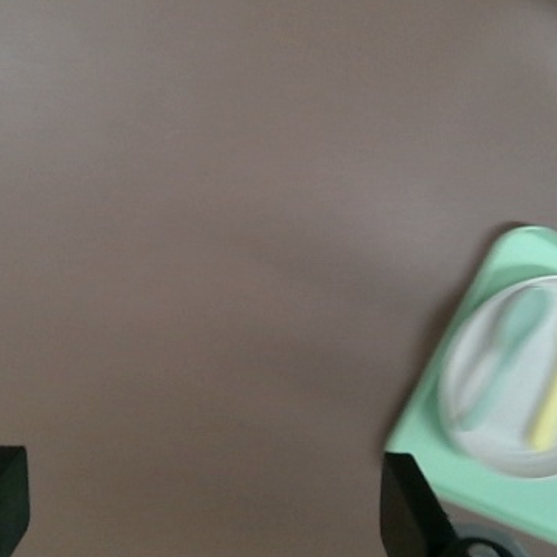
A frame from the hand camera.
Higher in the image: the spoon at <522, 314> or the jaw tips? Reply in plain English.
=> In the image, the spoon at <522, 314> appears higher than the jaw tips.
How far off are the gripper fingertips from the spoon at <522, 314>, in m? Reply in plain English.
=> Something like 0.447 m.
